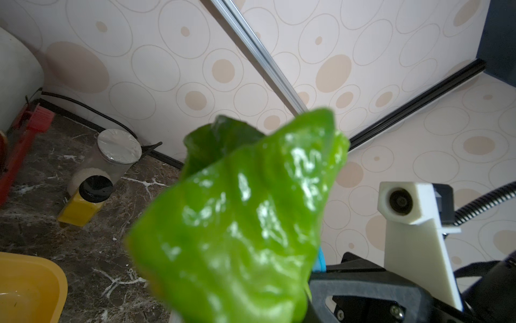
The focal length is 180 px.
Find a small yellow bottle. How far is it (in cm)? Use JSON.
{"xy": [92, 194], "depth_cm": 29.3}
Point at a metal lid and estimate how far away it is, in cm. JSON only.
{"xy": [119, 146], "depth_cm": 31.8}
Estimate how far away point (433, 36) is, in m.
0.50
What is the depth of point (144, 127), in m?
0.53
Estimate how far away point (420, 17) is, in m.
0.46
